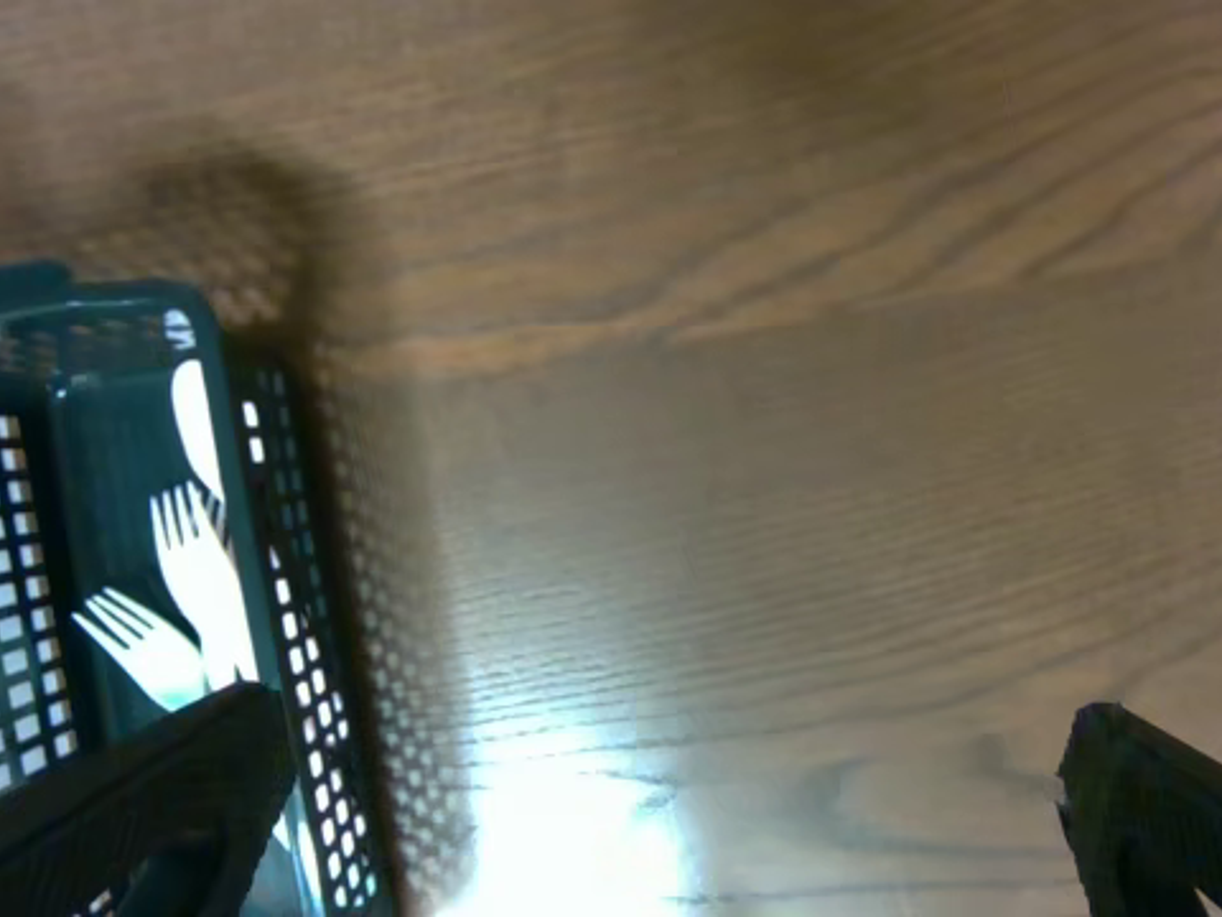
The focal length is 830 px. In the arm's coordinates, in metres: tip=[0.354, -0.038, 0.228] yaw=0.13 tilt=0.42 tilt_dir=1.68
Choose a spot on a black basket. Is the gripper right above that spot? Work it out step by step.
Black basket: at (24, 447)
Spot straight below the gripper: (665, 537)
Error right in the picture ~ -0.247 m
Error up in the picture ~ 0.035 m
Picture right, in the arm's axes = (cos(yaw), sin(yaw)) = (cos(0.13), sin(0.13)) = (0.992, 0.130)
Picture up, in the arm's axes = (-sin(yaw), cos(yaw)) = (-0.130, 0.992)
Move = error right * picture right + error up * picture up = -0.247 * (0.992, 0.130) + 0.035 * (-0.130, 0.992) = (-0.250, 0.003) m
Target = tip + move = (0.354, -0.038) + (-0.250, 0.003) = (0.104, -0.035) m
Length of the move = sqrt((-0.250)**2 + 0.003**2) = 0.250 m
Lined up (within 0.02 m)? 0.250 >= 0.02, so no
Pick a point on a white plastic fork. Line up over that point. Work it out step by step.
White plastic fork: at (143, 640)
Spot straight below the gripper: (665, 537)
Error right in the picture ~ -0.204 m
Error up in the picture ~ -0.040 m
Picture right, in the arm's axes = (cos(yaw), sin(yaw)) = (cos(0.13), sin(0.13)) = (0.992, 0.130)
Picture up, in the arm's axes = (-sin(yaw), cos(yaw)) = (-0.130, 0.992)
Move = error right * picture right + error up * picture up = -0.204 * (0.992, 0.130) + (-0.040) * (-0.130, 0.992) = (-0.197, -0.066) m
Target = tip + move = (0.354, -0.038) + (-0.197, -0.066) = (0.157, -0.104) m
Length of the move = sqrt((-0.197)**2 + (-0.066)**2) = 0.208 m
Lined up already (within 0.02 m)? 0.208 >= 0.02, so no
